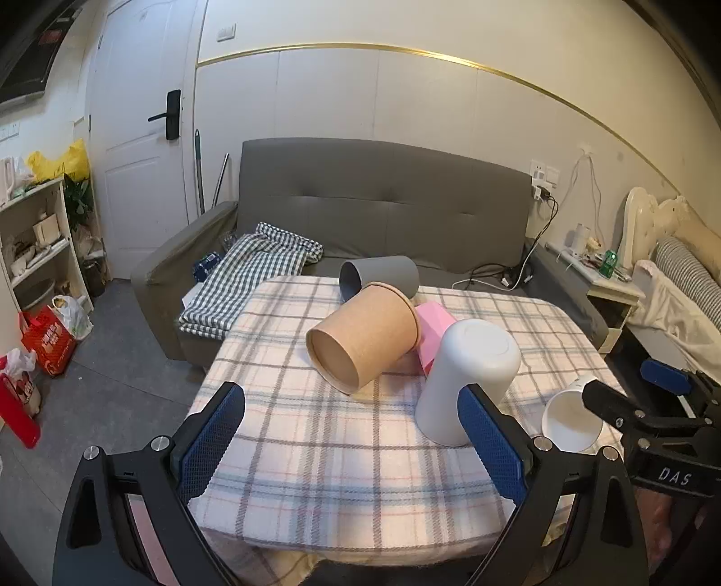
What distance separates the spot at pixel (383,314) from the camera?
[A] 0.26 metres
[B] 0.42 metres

A

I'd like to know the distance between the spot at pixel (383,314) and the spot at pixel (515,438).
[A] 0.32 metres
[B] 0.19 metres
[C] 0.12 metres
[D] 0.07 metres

B

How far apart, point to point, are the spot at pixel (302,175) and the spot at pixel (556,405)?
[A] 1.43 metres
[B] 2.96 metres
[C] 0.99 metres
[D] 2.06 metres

C

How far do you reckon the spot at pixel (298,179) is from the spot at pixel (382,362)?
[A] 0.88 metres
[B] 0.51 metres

A

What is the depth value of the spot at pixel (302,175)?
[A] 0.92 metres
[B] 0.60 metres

A

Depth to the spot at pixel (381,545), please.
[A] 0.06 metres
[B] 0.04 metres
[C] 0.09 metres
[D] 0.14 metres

D

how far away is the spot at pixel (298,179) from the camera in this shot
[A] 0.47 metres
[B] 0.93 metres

B

